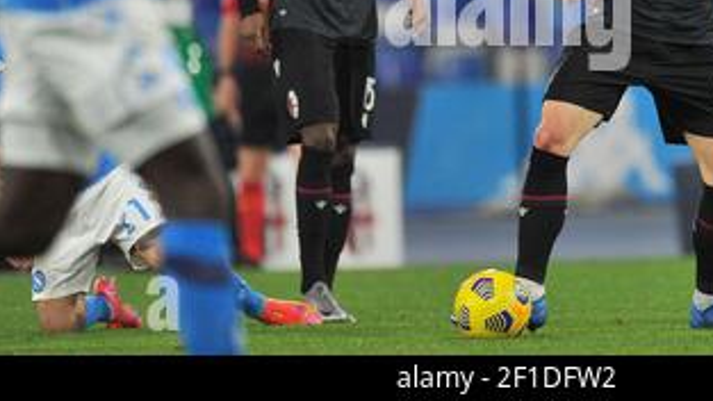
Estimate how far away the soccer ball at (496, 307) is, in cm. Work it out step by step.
Opposite edges: (451, 305), (531, 304)
Real span ≈ 28.4 cm
Span in the image = √((531 − 451)² + (305 − 304)²) = 80 px
Focal length ≈ 2330 px
Distance from the camera = focal length × real span / span in the image = 2330 × 28.4 / 80 = 827.1 cm
